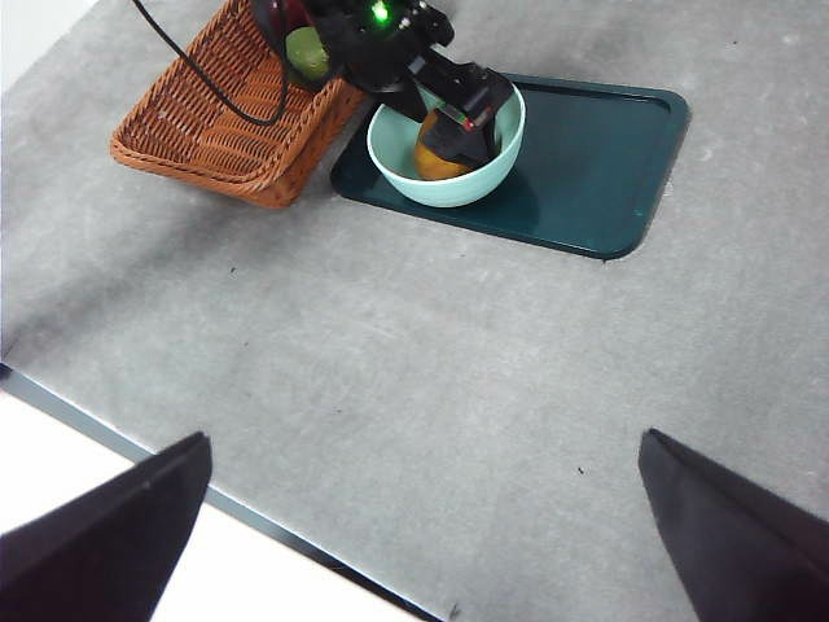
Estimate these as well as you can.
left/right + up/down from the gripper axis to the bowl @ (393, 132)
I need it in centimetres. Reply in plain English.
The sideways and vertical offset from the gripper's axis to the bowl is 2.5 cm to the left and 3.5 cm up.

For the dark teal plate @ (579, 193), what's the left/right correction for the gripper, in centimetres? Reply in plain English.
Lining my fingers up with the dark teal plate takes a sideways move of 11.7 cm to the right.

How much approach distance remains between the fingertips and the bowl, in centimetres? Reply in plain English.
Counting only the direction the gripper points, the bowl is ahead of the jaw tips by 38.0 cm.

